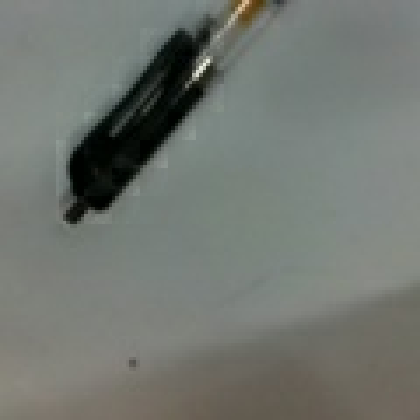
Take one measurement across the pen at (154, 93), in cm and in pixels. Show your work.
Real span ≈ 1.5 cm
Endpoints: (138, 79), (183, 118)
Span in the image = √((183 − 138)² + (118 − 79)²) = 60 px
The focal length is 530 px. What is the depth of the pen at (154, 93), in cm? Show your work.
Depth = focal length × real span ÷ span in the image = 530 × 1.5 ÷ 60 = 13.2 cm
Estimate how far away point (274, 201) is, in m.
0.151
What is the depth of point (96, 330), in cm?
16.9
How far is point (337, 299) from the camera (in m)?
0.164
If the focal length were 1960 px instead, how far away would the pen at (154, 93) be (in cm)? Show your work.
Depth = focal length × real span ÷ span in the image = 1960 × 1.5 ÷ 60 = 49.0 cm
